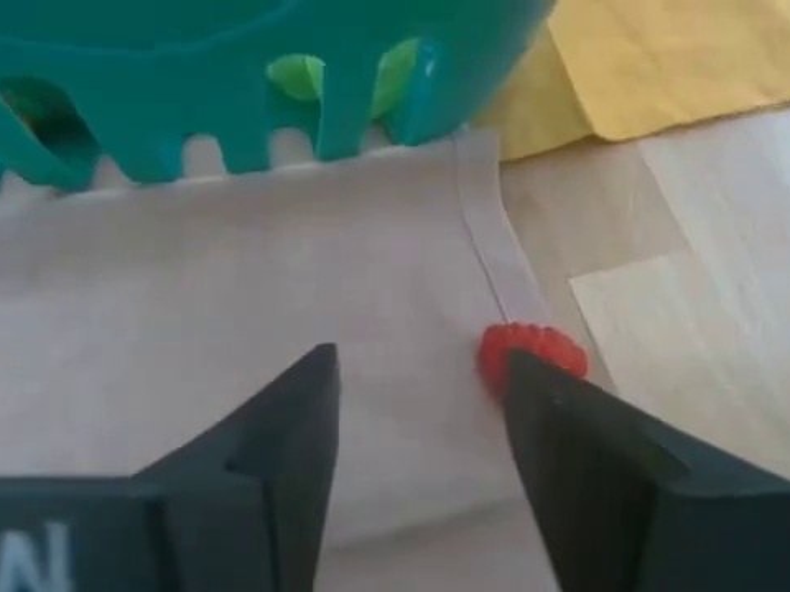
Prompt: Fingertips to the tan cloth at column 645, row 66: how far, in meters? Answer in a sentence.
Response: The straight-line distance between the gripper tips and the tan cloth at column 645, row 66 is 0.159 meters.

